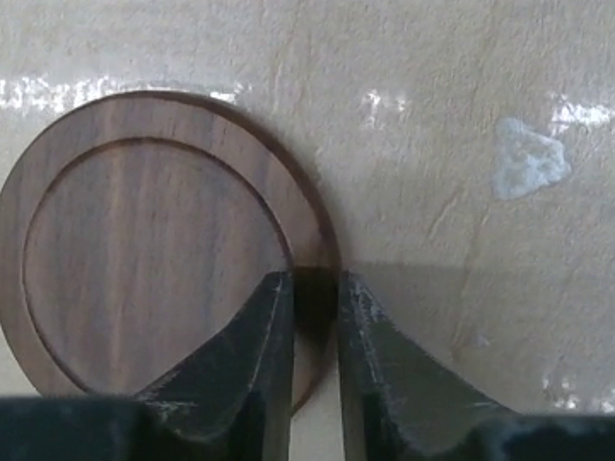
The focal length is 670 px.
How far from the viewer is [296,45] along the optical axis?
14.9 centimetres

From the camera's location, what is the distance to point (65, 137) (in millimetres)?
160

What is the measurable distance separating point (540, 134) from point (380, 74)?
0.04 m

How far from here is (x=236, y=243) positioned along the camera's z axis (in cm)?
15.4

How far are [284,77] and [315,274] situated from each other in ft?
0.15

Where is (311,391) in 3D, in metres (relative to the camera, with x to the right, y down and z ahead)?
(0.001, 0.038, 0.161)

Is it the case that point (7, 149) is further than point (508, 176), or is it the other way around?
point (7, 149)

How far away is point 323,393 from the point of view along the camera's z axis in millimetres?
163

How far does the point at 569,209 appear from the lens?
0.14 m

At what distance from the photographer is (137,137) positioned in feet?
0.51

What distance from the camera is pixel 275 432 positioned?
0.09 meters

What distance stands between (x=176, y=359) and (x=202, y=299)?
17 millimetres

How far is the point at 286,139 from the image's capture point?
0.15m

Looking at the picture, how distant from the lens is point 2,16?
0.538 feet

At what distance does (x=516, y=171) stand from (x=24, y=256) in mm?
120

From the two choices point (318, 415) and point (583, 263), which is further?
point (318, 415)

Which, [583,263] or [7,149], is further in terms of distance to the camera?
[7,149]

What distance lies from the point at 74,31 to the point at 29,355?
3.23 inches

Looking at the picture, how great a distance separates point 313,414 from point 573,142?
0.09 metres

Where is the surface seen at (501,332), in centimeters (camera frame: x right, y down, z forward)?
(4.4, 2.3, 15.1)

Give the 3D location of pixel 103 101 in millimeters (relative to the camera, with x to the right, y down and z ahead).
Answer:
(-48, -30, 158)
